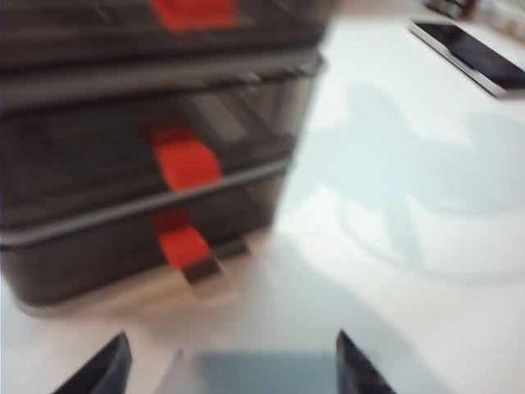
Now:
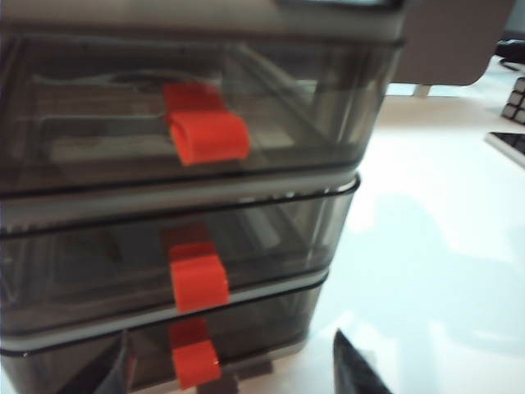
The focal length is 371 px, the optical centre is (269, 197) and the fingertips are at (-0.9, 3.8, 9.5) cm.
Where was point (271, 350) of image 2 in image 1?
[244, 234]
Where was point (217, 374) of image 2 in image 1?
[206, 254]
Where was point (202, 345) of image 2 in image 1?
[187, 230]
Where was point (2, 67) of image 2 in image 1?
out of view
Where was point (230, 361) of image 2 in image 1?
[210, 245]
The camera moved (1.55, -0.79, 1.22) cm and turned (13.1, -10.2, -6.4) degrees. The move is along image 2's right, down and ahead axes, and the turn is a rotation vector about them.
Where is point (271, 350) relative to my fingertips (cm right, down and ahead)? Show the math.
In image 1: (244, 234)
Lens distortion: small
Without the rotation = (244, 234) rotated by (-13.1, 10.2, 6.4) degrees = (302, 324)
Disparity in x = 302 - 271 = 31 px
Pixels from centre = 302 - 269 = 33 px
Depth = (focal length * move right - pixels from centre * move ahead) / disparity = (371 * 1.55 - 33 * 1.22) / 31 = (575.05 - 40.26) / 31 = 534.79 / 31 = 17.3 cm
Right of the camera = (x - centre x) * depth / focal length = (271 - 269) * 17.3 / 371 = 0.1 cm
Down from the camera = (y - centre y) * depth / focal length = (350 - 197) * 17.3 / 371 = 7.1 cm
Offset = (right, down, depth) - fingertips = (0.1, 7.1, 17.3) - (-0.9, 3.8, 9.5) = (1.0, 3.3, 7.8) cm
Between the fingers? no
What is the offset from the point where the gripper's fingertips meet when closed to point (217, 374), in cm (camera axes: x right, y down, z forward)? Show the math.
In image 1: (206, 254)
Lens distortion: small
Without the rotation = (206, 254) rotated by (-13.1, 10.2, 6.4) degrees = (260, 340)
Disparity in x = 260 - 217 = 43 px
Pixels from centre = 260 - 269 = -9 px
Depth = (focal length * move right - pixels from centre * move ahead) / disparity = (371 * 1.55 - (-9) * 1.22) / 43 = (575.05 - (-10.98)) / 43 = 586.03 / 43 = 13.6 cm
Right of the camera = (x - centre x) * depth / focal length = (217 - 269) * 13.6 / 371 = -1.9 cm
Down from the camera = (y - centre y) * depth / focal length = (374 - 197) * 13.6 / 371 = 6.5 cm
Offset = (right, down, depth) - fingertips = (-1.9, 6.5, 13.6) - (-0.9, 3.8, 9.5) = (-1.0, 2.7, 4.1) cm
Between the fingers? no
